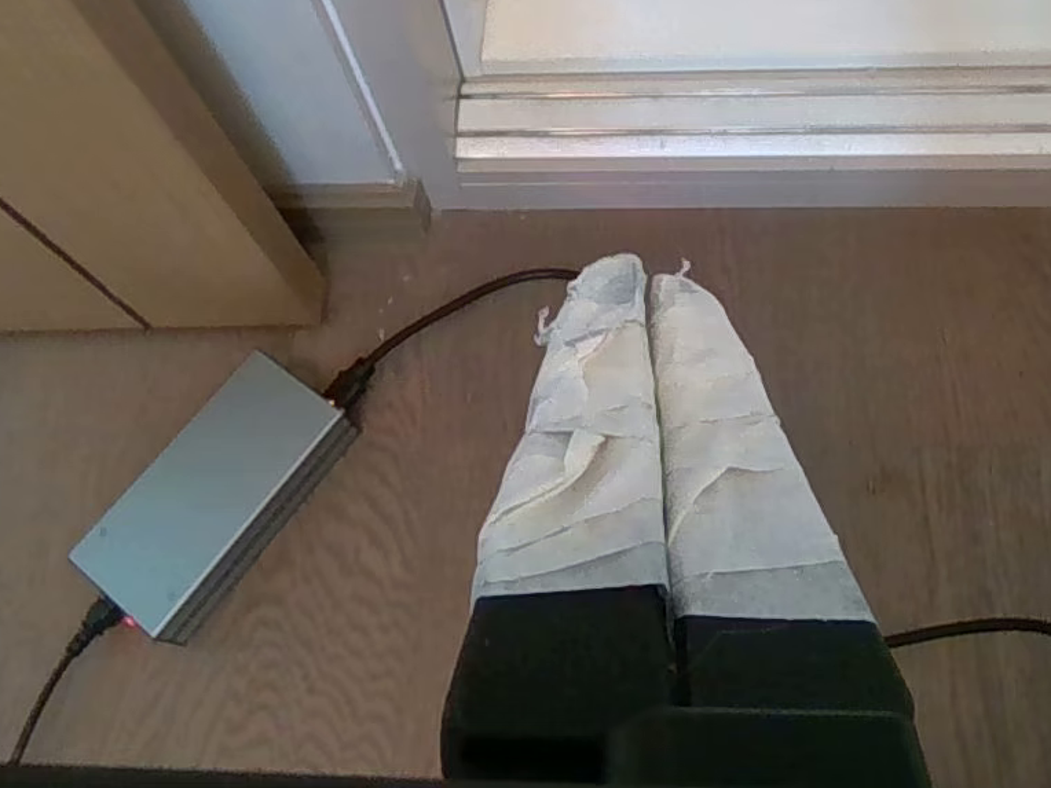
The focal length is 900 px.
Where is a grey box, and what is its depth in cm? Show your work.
Pixel: (169, 548)
Edges: (119, 605), (313, 392)
Size in the image = sqrt((313 - 119)^2 + (605 - 392)^2) = 288 px
Physical size ≈ 20.5 cm
Depth = focal length * physical size / size in the image = 900 * 20.5 / 288 = 64.1 cm
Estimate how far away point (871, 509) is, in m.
0.695
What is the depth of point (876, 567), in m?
0.675
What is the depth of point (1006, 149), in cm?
74.2
